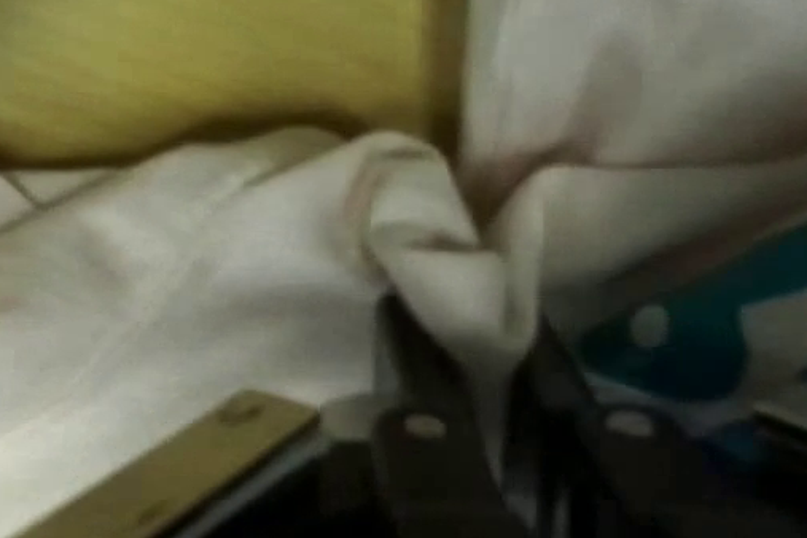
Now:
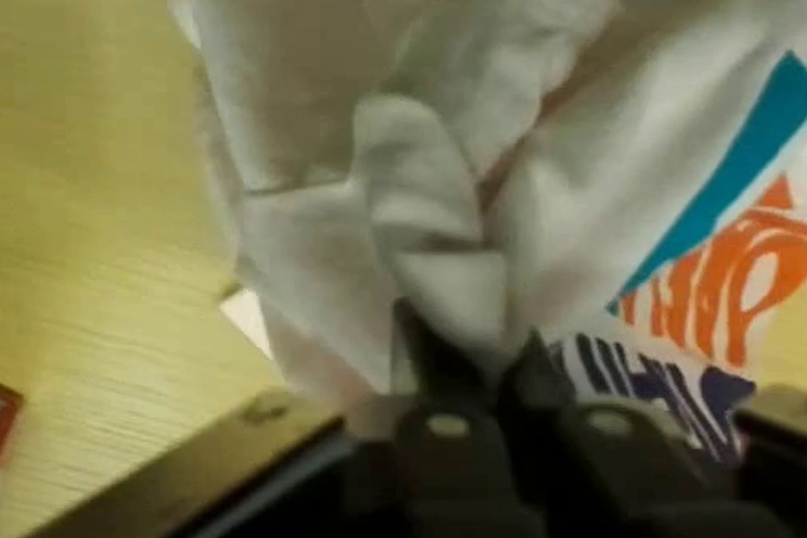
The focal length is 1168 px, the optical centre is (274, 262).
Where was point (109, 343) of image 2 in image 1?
out of view
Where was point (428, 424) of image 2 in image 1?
on the gripper
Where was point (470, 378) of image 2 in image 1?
on the gripper
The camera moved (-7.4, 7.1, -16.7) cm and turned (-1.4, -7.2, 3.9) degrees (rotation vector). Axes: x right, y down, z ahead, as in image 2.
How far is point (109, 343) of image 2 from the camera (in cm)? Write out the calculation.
Match in image 1: out of view, so can't triangulate
Estimated depth ≈ 42.7 cm
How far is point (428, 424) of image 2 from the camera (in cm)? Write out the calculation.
Match in image 1: it moves with the camera, so can't triangulate
Estimated depth ≈ 12.9 cm
